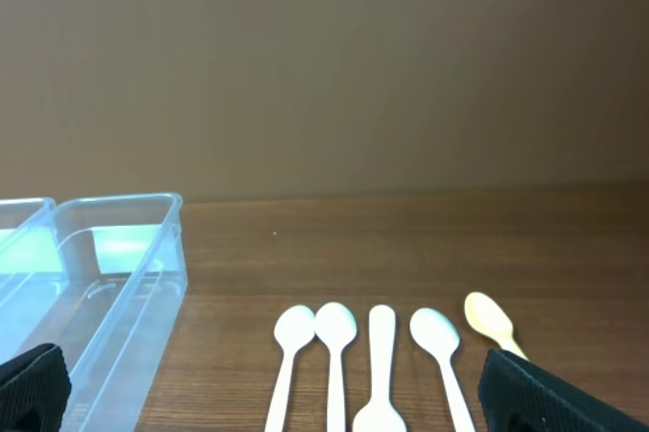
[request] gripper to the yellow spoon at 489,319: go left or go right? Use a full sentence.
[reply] To line up with the yellow spoon at 489,319, the gripper must shift right.
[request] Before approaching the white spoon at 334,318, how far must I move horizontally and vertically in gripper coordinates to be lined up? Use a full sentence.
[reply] Aligning the claw with the white spoon at 334,318 in the gripper's own frame takes 5.3 centimetres right and 17.6 centimetres down.
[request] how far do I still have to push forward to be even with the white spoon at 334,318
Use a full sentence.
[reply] Depth-wise, along the approach, the white spoon at 334,318 lies in front of the fingers by 23.7 centimetres.
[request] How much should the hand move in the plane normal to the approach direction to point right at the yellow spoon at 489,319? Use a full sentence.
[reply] To line the gripper up with the yellow spoon at 489,319 in its own frame, it should move 18.0 centimetres right and 16.0 centimetres down.
